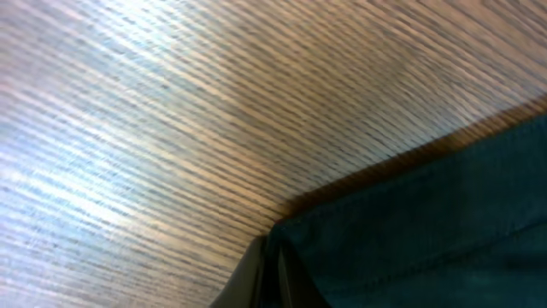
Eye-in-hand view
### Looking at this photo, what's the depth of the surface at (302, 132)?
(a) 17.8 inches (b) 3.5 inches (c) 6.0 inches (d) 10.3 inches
(b)

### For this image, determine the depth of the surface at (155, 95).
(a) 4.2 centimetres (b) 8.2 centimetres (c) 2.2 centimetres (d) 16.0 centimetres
(b)

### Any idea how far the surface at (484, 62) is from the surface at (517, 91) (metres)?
0.017 metres

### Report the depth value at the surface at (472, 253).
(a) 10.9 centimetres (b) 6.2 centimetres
(a)

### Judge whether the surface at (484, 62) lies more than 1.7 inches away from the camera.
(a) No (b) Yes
(b)

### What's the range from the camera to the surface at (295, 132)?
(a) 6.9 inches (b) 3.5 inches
(b)

